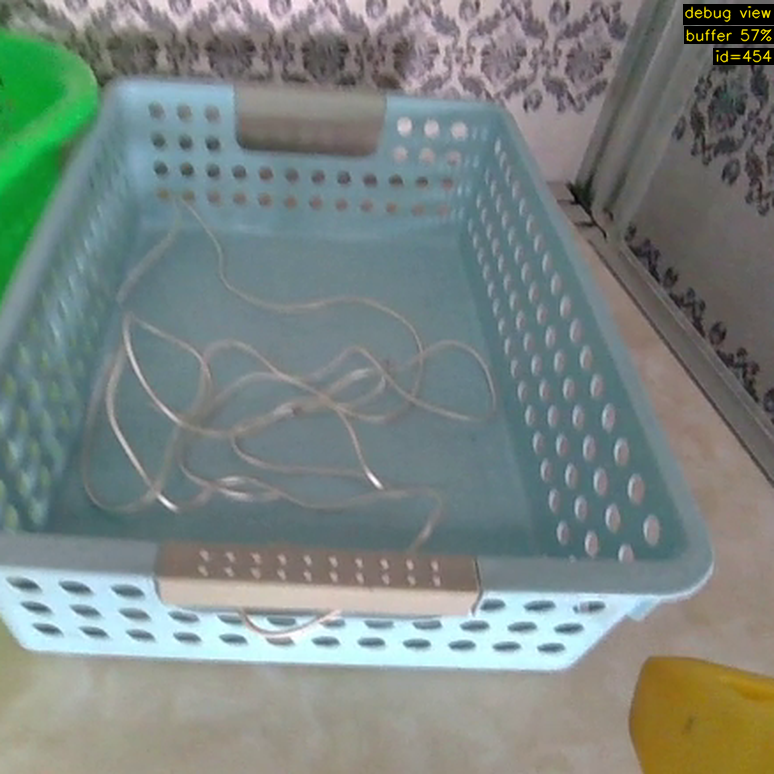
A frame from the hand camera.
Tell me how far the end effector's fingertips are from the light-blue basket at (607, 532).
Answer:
164 millimeters
